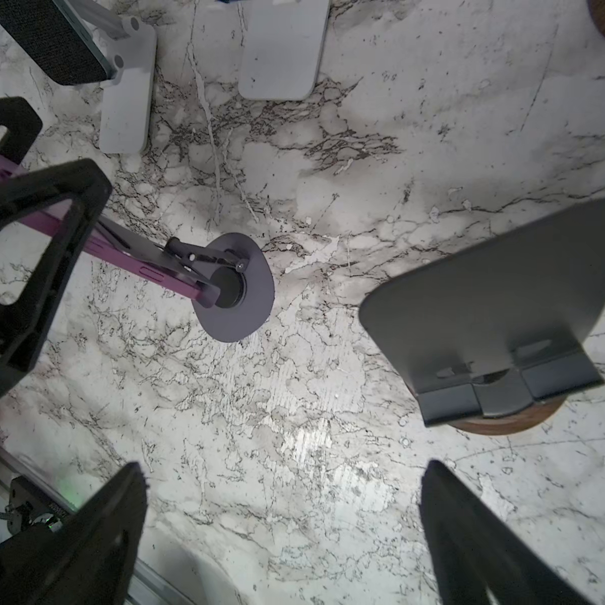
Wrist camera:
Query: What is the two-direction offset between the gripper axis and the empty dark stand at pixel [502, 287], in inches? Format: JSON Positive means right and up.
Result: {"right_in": 2.4, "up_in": 1.9}
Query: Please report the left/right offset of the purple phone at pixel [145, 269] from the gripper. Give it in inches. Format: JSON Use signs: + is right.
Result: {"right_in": -3.0}
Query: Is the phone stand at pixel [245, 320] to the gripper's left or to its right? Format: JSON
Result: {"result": "left"}
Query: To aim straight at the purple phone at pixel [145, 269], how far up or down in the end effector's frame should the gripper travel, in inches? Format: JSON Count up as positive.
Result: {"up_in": 0.6}
